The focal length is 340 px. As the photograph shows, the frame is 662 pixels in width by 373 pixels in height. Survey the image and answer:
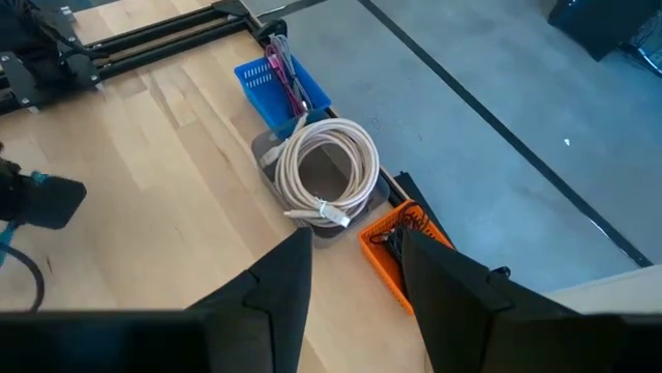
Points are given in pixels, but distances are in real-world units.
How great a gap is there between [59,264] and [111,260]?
6.7 centimetres

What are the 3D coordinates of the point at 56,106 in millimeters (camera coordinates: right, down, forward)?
(-476, -137, 580)

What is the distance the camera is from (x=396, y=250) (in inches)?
20.07

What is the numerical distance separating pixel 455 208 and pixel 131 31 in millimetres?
1403

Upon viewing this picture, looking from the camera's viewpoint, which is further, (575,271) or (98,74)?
(575,271)

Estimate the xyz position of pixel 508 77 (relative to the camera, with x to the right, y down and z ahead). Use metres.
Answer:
(1.084, -0.649, 2.018)

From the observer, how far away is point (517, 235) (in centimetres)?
155.5

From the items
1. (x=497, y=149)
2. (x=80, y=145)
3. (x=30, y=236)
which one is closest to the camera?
(x=30, y=236)

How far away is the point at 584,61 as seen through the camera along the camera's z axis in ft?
7.17

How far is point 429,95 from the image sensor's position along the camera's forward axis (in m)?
1.86

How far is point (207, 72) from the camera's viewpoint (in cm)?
65.8

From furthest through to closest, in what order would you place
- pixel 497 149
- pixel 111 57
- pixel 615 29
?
pixel 615 29 → pixel 497 149 → pixel 111 57

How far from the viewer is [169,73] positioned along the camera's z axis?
644 mm

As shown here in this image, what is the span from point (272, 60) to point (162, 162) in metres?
0.26

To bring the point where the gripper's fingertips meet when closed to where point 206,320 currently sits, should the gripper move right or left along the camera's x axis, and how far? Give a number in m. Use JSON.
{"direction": "left", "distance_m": 0.023}

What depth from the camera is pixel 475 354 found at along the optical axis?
0.214ft

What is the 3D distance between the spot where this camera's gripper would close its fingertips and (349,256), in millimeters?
438

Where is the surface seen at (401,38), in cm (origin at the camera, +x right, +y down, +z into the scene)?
(44.2, -88.6, 203.7)

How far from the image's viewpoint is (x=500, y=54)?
209.9 cm

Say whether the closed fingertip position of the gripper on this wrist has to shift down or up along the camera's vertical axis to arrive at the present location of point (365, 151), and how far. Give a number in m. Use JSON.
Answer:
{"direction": "up", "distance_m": 0.067}

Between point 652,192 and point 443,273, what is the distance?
7.895 feet

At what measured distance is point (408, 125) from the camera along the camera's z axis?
1746mm

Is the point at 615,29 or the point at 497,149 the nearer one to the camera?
the point at 497,149

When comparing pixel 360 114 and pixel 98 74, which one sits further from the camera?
pixel 360 114

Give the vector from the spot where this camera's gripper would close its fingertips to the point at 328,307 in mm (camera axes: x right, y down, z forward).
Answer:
(-12, 163, 389)

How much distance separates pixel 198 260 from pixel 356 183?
26.2cm

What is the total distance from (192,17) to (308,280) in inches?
29.65
